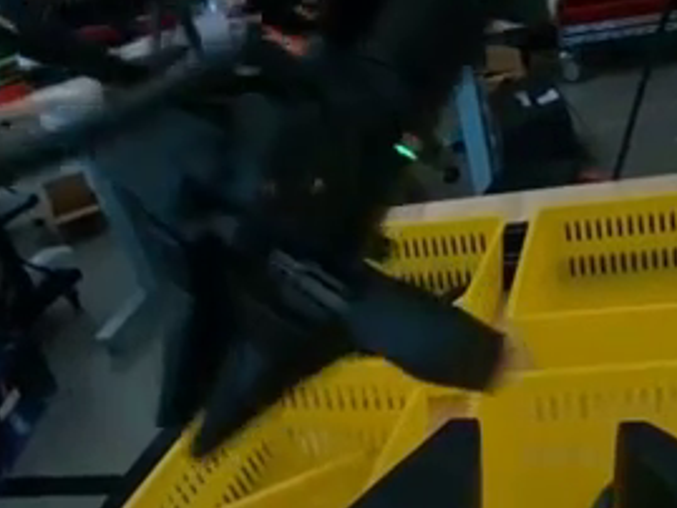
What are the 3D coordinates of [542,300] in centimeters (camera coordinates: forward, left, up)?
(49.8, -12.7, -2.9)

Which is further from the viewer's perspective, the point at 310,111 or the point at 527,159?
the point at 527,159

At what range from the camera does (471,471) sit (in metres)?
0.086

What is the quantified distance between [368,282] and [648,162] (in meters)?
2.723

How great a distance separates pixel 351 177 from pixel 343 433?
19.5 cm

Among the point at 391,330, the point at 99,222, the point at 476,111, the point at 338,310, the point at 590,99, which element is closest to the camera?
the point at 391,330

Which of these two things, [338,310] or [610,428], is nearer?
[338,310]

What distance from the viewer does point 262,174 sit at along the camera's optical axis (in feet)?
0.810

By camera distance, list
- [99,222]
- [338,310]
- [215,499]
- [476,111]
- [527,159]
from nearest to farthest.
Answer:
[338,310] → [215,499] → [476,111] → [527,159] → [99,222]

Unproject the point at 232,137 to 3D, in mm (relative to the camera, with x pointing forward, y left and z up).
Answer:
(246, 29, 33)

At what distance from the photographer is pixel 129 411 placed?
227.7 cm

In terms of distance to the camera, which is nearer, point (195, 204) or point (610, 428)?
point (195, 204)

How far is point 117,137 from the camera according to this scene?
0.251m

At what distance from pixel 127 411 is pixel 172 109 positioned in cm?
215.1

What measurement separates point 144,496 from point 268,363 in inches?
4.94

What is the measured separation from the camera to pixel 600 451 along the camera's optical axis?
1.201 feet

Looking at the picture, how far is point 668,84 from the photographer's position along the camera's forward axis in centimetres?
347.9

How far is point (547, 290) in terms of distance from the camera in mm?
516

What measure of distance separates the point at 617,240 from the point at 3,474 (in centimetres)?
194.8

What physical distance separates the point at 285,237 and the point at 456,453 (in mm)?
183

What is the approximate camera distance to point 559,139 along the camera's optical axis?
9.952 ft

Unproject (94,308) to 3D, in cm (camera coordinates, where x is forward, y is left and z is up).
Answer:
(295.3, 81.0, -19.1)

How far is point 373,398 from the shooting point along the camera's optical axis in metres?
0.414
